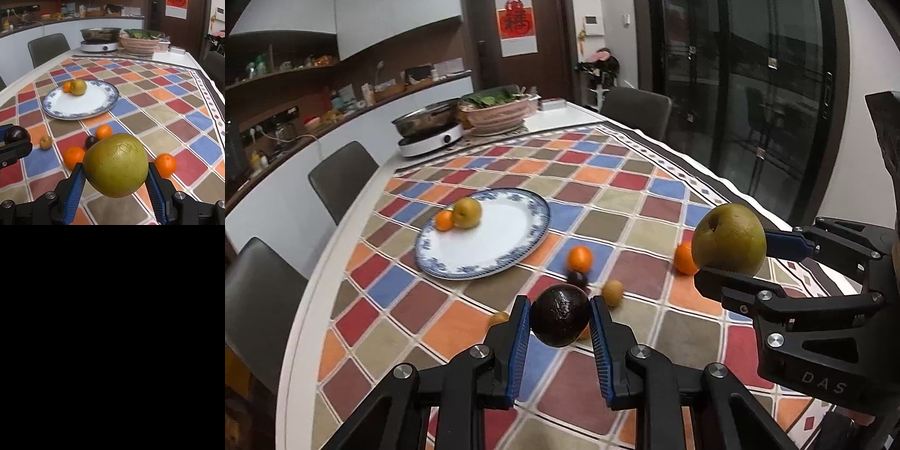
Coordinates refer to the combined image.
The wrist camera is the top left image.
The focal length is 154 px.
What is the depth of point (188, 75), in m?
0.618
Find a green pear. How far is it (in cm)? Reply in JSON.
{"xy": [116, 165], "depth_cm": 9.7}
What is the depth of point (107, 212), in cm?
19.5
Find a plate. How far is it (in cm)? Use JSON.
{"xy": [88, 105], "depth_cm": 39.9}
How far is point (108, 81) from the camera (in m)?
0.523
